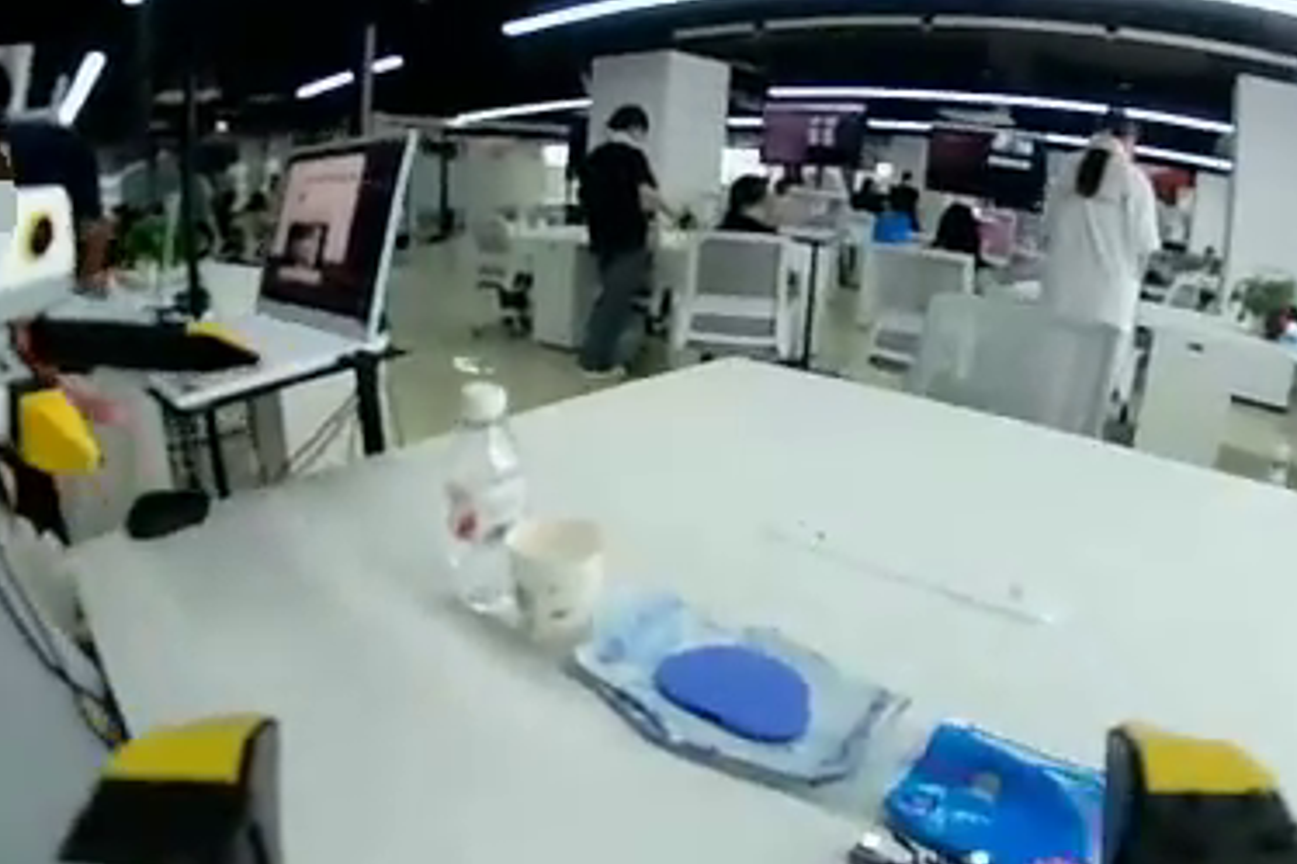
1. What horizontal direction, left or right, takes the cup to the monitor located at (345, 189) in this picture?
left
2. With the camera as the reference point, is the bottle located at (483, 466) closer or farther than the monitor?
closer
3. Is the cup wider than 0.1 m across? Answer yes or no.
no
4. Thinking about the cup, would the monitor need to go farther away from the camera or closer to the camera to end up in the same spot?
closer
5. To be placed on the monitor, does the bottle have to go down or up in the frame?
up
